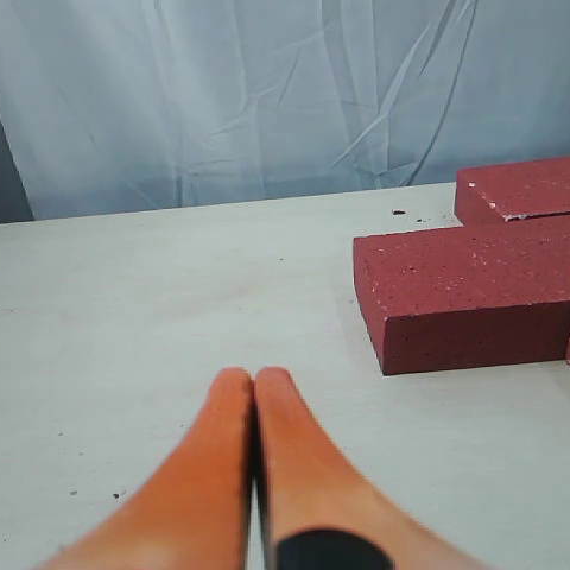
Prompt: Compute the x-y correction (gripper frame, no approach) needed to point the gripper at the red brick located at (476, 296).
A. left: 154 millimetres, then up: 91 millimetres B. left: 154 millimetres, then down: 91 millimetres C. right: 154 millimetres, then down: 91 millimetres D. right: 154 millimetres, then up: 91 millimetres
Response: C

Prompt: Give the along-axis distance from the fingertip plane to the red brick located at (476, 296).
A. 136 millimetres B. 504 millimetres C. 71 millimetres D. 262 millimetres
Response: D

